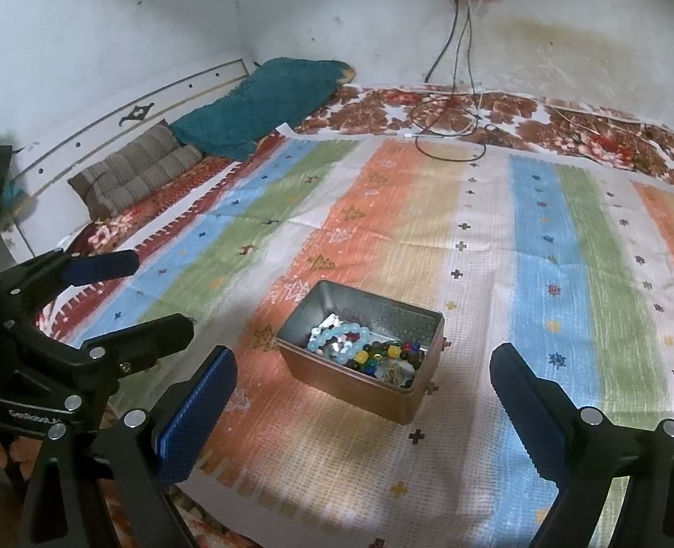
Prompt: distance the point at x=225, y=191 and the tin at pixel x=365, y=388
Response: The distance is about 59.6 cm.

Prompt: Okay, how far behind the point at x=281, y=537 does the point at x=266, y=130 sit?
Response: Roughly 67.5 cm farther from the camera.

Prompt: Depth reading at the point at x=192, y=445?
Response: I'd estimate 7.8 cm.

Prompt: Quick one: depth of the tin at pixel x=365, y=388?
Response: Around 26.7 cm.

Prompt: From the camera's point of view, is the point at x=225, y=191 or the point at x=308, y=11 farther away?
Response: The point at x=308, y=11, it's more distant.

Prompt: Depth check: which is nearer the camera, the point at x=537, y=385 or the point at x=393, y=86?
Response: The point at x=537, y=385 is closest.

